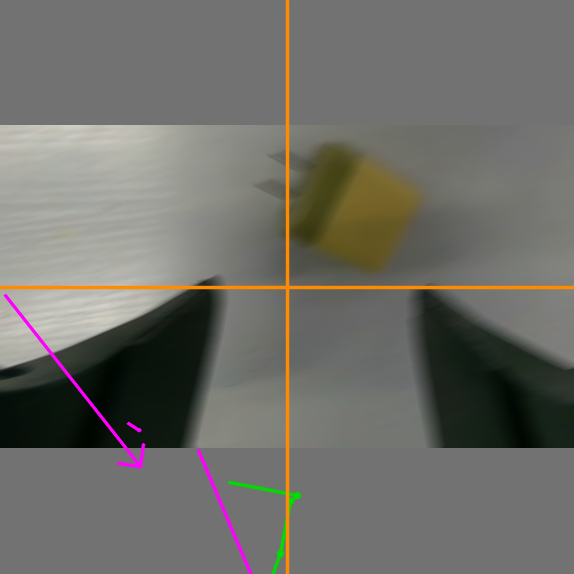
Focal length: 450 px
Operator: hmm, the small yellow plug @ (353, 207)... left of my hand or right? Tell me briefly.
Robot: Going by the photo, right.
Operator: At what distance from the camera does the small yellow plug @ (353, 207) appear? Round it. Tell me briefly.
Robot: Around 18 cm.
